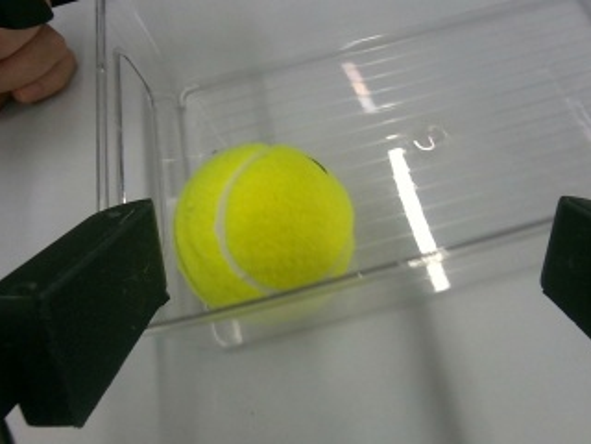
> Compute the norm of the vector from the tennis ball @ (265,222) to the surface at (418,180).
roughly 0.102 metres
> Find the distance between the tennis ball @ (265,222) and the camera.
roughly 0.128 metres
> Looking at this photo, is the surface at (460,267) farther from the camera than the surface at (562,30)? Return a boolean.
false
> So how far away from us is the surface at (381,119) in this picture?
roughly 0.217 metres
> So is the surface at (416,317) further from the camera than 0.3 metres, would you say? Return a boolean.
false
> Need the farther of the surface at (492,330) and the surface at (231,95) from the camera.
the surface at (231,95)
